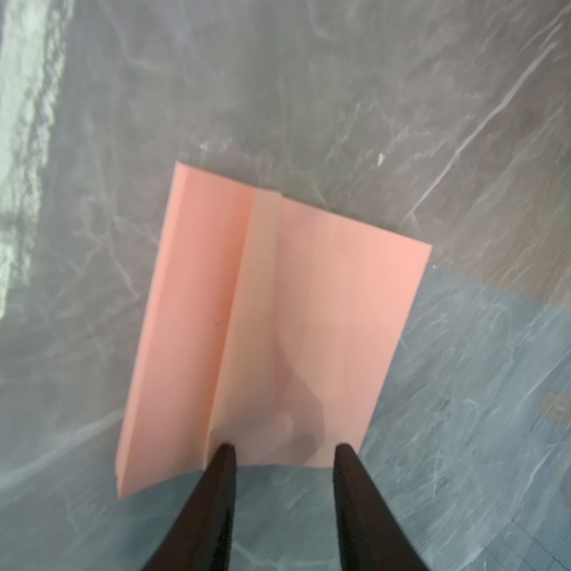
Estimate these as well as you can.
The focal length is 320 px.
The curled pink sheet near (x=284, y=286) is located 5 centimetres from the end effector's fingertips.
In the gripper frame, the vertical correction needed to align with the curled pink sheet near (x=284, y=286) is 4 centimetres up.
